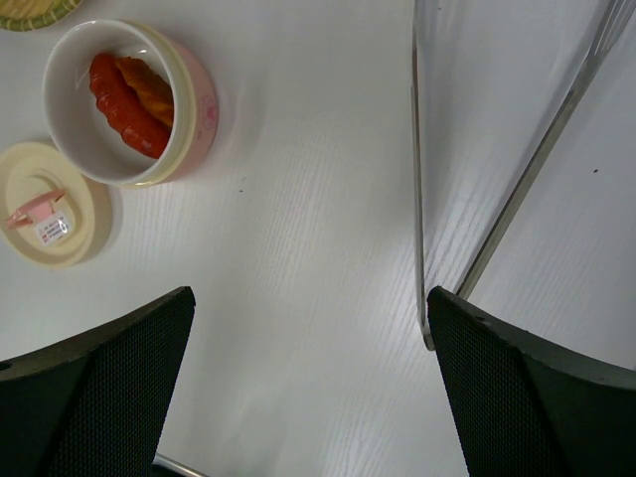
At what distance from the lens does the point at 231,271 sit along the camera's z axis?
13.27 inches

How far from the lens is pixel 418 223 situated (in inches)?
11.46

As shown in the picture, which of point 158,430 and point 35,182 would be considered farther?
point 35,182

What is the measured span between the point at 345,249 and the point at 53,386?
250 mm

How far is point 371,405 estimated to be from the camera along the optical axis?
1.103 feet

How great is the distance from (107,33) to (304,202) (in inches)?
7.11

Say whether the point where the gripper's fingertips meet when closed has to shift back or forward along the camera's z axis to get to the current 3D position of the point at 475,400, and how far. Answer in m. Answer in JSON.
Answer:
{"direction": "back", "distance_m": 0.043}

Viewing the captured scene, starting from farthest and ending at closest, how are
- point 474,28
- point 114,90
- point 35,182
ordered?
point 35,182
point 114,90
point 474,28

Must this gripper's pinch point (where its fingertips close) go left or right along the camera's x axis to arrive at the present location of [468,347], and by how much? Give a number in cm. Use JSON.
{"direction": "right", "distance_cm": 4.7}

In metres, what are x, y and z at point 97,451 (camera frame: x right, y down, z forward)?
(-0.048, 0.046, 0.085)

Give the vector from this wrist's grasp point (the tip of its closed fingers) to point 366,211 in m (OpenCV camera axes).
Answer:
(0.041, -0.044, 0.150)

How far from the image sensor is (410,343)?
31.5cm

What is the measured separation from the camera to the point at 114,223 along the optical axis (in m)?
0.35

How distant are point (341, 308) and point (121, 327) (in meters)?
0.23

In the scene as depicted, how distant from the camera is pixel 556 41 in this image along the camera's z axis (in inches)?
9.71

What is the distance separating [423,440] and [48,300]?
15.17 inches

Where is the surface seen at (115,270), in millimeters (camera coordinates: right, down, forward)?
(-190, 27, 364)

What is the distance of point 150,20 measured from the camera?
301 mm

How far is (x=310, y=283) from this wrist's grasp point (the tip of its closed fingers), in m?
0.17

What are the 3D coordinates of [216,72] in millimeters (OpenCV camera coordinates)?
(-79, -131, 299)

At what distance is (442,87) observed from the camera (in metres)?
0.27

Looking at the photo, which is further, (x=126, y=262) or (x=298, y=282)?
(x=126, y=262)

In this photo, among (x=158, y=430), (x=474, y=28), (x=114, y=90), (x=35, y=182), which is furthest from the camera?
(x=35, y=182)

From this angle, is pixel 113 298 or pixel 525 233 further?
pixel 113 298

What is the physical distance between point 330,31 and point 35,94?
26.5 cm

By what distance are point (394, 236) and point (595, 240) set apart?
0.454 ft

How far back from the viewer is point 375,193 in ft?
0.96
